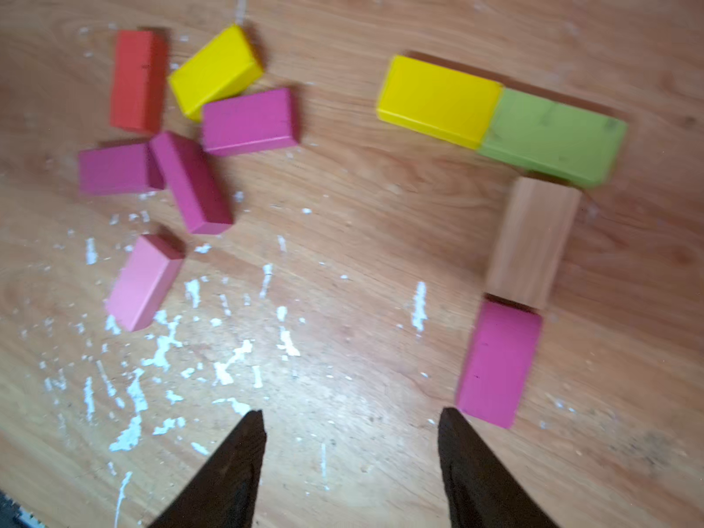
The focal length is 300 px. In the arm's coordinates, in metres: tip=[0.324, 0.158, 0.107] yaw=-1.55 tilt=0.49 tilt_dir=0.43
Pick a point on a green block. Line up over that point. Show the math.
Green block: at (551, 135)
Where the gripper would land: (387, 343)
Error right in the picture ≈ 0.085 m
Error up in the picture ≈ 0.109 m
Picture right, in the arm's axes = (cos(yaw), sin(yaw)) = (cos(-1.55), sin(-1.55)) = (0.021, -1.000)
Picture up, in the arm's axes = (-sin(yaw), cos(yaw)) = (1.000, 0.021)
Move = error right × picture right + error up × picture up = 0.085 × (0.021, -1.000) + 0.109 × (1.000, 0.021) = (0.111, -0.083) m
Goal = tip + move = (0.324, 0.158) + (0.111, -0.083) = (0.435, 0.075) m
Distance to move = √(0.111² + (-0.083)²) = 0.139 m
Already lined up (within 0.02 m)? 0.139 ≥ 0.02, so no
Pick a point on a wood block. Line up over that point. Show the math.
Wood block: at (532, 243)
Where the gripper would land: (387, 343)
Error right in the picture ≈ 0.078 m
Error up in the picture ≈ 0.058 m
Picture right, in the arm's axes = (cos(yaw), sin(yaw)) = (cos(-1.55), sin(-1.55)) = (0.021, -1.000)
Picture up, in the arm's axes = (-sin(yaw), cos(yaw)) = (1.000, 0.021)
Move = error right × picture right + error up × picture up = 0.078 × (0.021, -1.000) + 0.058 × (1.000, 0.021) = (0.060, -0.077) m
Goal = tip + move = (0.324, 0.158) + (0.060, -0.077) = (0.384, 0.081) m
Distance to move = √(0.060² + (-0.077)²) = 0.098 m
Already lined up (within 0.02 m)? 0.098 ≥ 0.02, so no
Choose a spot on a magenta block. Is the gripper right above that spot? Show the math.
Magenta block: at (499, 361)
Where the gripper would land: (387, 343)
Error right in the picture ≈ 0.062 m
Error up in the picture ≈ -0.001 m
Picture right, in the arm's axes = (cos(yaw), sin(yaw)) = (cos(-1.55), sin(-1.55)) = (0.021, -1.000)
Picture up, in the arm's axes = (-sin(yaw), cos(yaw)) = (1.000, 0.021)
Move = error right × picture right + error up × picture up = 0.062 × (0.021, -1.000) + (-0.001) × (1.000, 0.021) = (0.000, -0.062) m
Goal = tip + move = (0.324, 0.158) + (0.000, -0.062) = (0.324, 0.096) m
Distance to move = √(0.000² + (-0.062)²) = 0.062 m
Lined up (within 0.02 m)? 0.062 ≥ 0.02, so no
